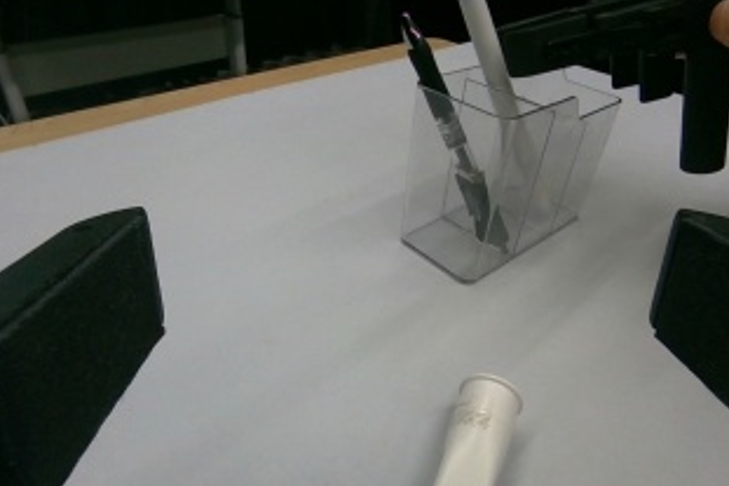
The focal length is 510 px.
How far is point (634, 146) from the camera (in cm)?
46.6
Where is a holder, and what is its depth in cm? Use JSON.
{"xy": [507, 179], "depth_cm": 26.1}
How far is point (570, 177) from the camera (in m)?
0.314
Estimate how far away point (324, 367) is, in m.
0.242
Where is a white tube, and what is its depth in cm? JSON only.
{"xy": [474, 449], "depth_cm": 18.7}
